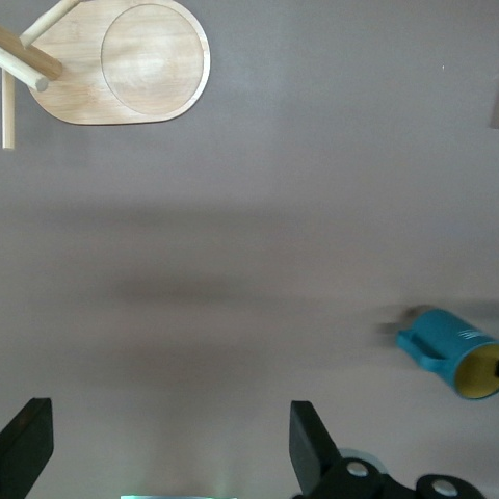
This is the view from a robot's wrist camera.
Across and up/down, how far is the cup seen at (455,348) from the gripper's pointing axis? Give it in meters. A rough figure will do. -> Right by 0.31 meters and down by 0.07 meters.
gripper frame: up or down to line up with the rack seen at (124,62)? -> Up.
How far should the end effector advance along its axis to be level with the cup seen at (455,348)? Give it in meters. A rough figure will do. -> 0.30 meters.
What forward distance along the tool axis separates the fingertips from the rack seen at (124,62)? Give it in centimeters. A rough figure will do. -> 33 centimeters.
